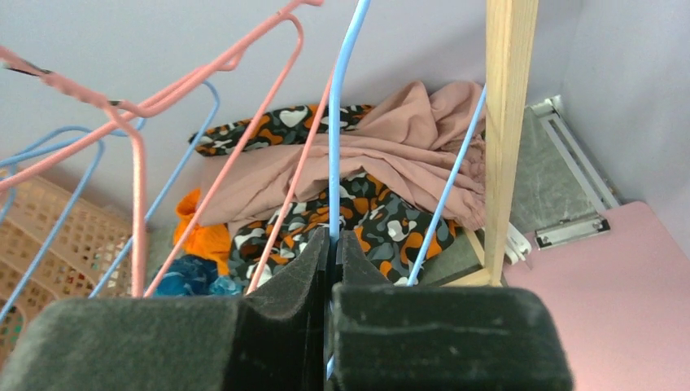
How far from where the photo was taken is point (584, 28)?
0.51m

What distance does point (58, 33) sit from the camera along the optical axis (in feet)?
1.40

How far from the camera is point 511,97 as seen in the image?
0.633 ft

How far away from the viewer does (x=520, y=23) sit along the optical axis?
0.15 m

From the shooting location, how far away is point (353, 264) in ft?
0.33

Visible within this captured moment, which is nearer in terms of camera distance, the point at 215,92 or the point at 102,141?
the point at 215,92

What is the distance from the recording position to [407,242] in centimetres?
46.9

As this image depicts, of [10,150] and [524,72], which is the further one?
[10,150]

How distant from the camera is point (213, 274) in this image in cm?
63.3

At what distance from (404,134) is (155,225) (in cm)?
57.9

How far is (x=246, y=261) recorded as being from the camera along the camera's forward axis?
1.736 feet

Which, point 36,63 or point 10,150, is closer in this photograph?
point 36,63

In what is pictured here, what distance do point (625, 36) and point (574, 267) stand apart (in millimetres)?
305

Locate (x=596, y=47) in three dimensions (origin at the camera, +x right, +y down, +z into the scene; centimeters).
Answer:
(34.9, -20.8, 49.8)

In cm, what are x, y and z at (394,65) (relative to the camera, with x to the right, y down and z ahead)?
(6.7, -19.9, 54.8)

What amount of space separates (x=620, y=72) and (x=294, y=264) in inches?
21.82

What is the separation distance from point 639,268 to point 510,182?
338mm

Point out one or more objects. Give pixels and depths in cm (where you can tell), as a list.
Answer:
- hanger (335,147)
- wooden post (504,122): 21.0 cm
